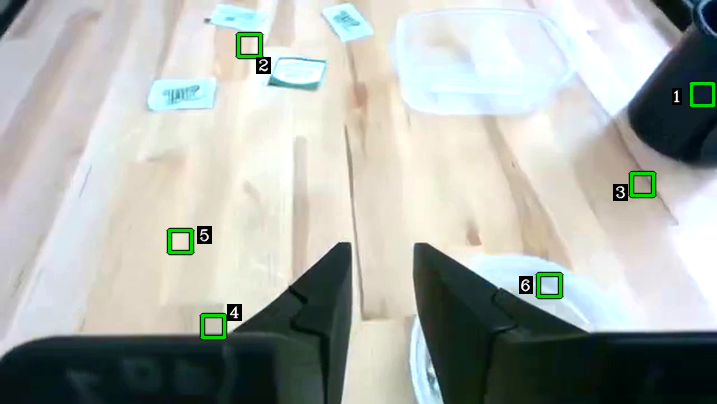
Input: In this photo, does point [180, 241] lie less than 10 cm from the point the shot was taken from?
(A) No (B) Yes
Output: A
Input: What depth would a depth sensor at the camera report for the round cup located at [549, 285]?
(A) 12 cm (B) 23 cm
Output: B
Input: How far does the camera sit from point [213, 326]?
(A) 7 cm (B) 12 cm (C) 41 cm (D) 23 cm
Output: D
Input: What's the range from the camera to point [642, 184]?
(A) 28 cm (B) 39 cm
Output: A
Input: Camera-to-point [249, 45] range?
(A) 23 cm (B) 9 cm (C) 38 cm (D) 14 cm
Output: C
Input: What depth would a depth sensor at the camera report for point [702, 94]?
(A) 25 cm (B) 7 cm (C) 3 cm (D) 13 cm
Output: A
